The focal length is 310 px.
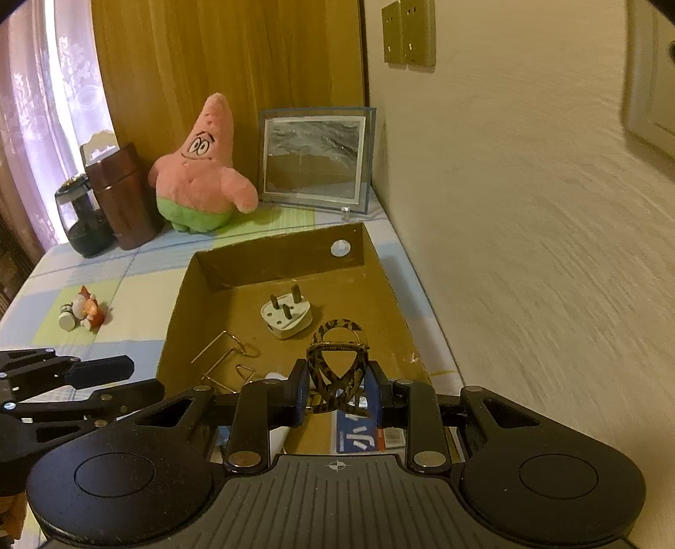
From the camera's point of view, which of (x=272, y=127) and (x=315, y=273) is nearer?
(x=315, y=273)

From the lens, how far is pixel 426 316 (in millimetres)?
350

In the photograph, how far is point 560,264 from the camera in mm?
136

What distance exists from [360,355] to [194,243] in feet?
1.515

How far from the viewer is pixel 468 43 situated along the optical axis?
6.41 inches

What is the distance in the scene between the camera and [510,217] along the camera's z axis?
178 mm

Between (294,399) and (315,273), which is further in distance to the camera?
(315,273)

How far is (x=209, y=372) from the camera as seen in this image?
305 mm

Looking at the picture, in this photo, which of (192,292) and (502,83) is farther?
(192,292)

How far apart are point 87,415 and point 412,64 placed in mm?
404

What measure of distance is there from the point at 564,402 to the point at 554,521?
5.37 inches

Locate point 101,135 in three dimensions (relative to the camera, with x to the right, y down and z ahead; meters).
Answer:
(-0.972, -0.650, 0.928)

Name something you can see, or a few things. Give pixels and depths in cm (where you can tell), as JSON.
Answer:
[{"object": "cardboard box", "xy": [279, 254], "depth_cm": 38.2}, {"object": "white plug", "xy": [287, 321], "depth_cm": 32.4}, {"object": "pink plush star", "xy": [203, 169], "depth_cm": 45.3}, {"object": "mottled brown hair clip", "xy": [338, 372]}]

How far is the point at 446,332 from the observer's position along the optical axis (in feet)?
1.048

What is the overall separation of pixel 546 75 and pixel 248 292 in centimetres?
37.6

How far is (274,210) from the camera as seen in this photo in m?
0.548

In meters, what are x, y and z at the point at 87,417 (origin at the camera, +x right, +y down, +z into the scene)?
(-0.131, 0.066, 0.119)

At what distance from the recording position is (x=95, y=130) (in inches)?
41.82
